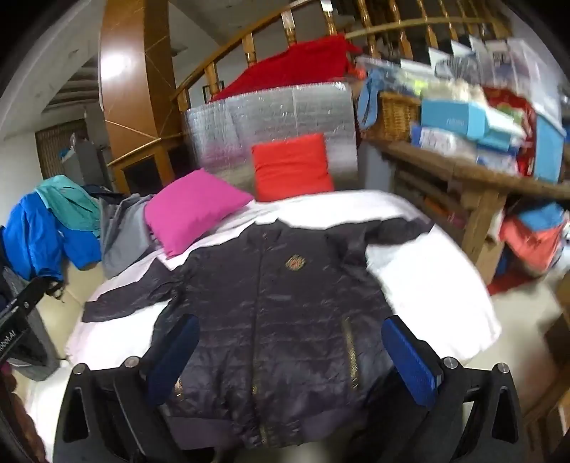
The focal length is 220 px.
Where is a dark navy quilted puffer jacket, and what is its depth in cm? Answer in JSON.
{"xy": [270, 313], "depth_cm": 41.6}
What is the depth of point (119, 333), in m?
0.434
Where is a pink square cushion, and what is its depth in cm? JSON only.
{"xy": [192, 210], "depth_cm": 74.5}
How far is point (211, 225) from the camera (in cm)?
78.7
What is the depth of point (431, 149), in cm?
54.7
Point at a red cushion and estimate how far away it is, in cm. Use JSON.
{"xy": [292, 167], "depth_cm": 106.8}
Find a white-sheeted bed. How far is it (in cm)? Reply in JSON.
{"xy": [438, 285], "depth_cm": 41.5}
